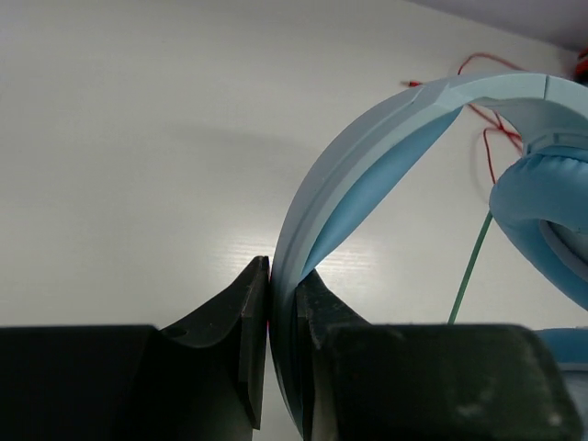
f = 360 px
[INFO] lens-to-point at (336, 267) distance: 35.9 centimetres
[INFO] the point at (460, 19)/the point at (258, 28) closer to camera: the point at (258, 28)
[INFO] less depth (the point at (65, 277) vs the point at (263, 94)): the point at (65, 277)
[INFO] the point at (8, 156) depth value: 30.9 centimetres
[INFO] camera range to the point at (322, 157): 12.4 centimetres
